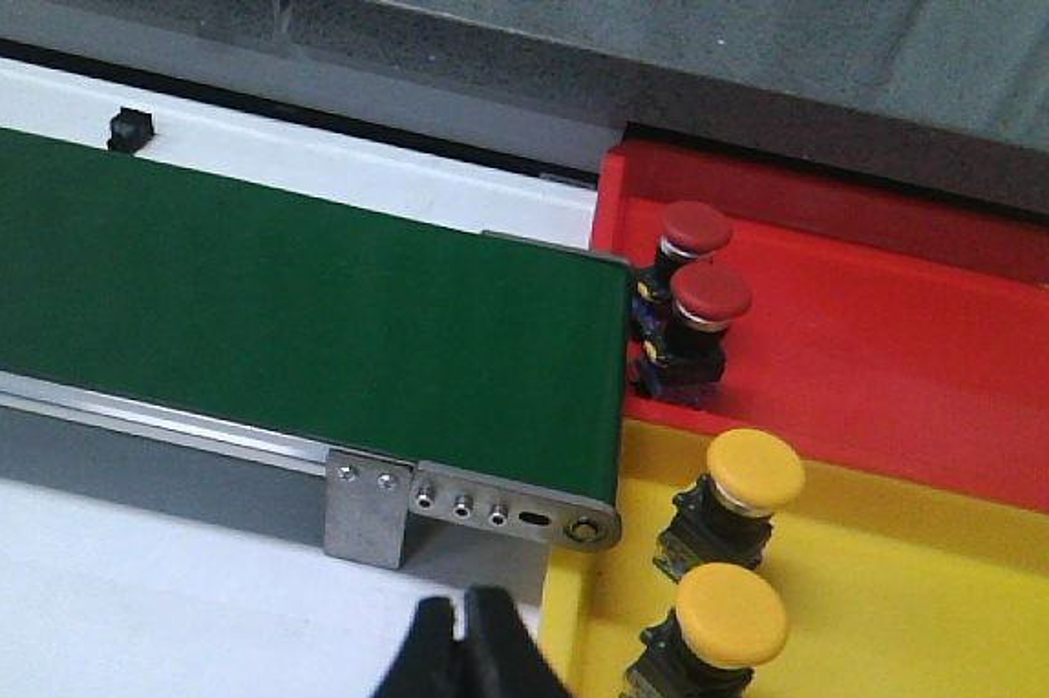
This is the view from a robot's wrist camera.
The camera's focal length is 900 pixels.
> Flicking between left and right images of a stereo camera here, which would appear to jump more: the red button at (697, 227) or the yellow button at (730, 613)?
The yellow button.
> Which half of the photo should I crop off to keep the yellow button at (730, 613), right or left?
Left.
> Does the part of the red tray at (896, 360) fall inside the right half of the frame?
Yes.
